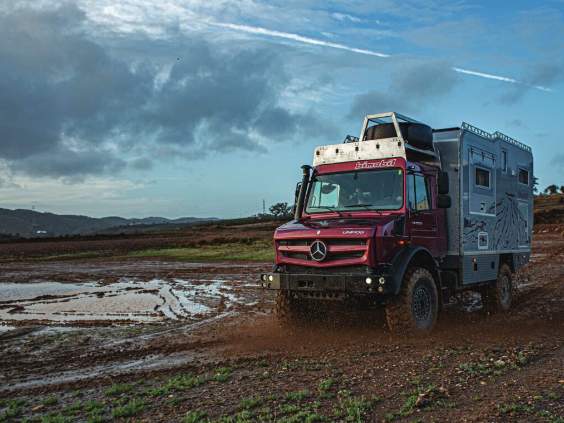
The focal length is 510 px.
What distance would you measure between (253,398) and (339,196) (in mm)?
4923

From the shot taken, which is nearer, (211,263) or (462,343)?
(462,343)

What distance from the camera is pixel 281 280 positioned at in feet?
29.0

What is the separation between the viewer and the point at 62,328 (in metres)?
10.5

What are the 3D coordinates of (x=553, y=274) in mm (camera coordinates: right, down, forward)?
(9924, 2294, 18733)

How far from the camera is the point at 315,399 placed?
18.2 feet

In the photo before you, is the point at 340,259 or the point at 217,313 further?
the point at 217,313

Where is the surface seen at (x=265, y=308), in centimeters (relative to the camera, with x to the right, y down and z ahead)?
(-40, 240, 1270)

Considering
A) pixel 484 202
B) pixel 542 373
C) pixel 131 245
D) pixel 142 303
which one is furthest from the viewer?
pixel 131 245

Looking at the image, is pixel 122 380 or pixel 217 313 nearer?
pixel 122 380

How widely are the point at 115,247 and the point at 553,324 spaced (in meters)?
39.7

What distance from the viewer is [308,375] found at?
6.53 m

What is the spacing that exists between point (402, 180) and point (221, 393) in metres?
5.08

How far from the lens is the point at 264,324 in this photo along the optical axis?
10517 mm

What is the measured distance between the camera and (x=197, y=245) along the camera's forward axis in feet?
139

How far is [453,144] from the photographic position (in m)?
10.4

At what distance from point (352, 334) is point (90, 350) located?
4.49 metres

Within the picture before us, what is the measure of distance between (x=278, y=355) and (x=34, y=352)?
4.08 meters

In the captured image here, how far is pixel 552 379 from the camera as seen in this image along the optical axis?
19.9 ft

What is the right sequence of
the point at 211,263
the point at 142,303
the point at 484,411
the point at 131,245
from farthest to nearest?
the point at 131,245 > the point at 211,263 > the point at 142,303 > the point at 484,411

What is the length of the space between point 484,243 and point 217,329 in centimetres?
603

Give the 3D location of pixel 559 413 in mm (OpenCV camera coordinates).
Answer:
(2687, 1956, 4959)

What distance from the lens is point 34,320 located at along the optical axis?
37.7 feet
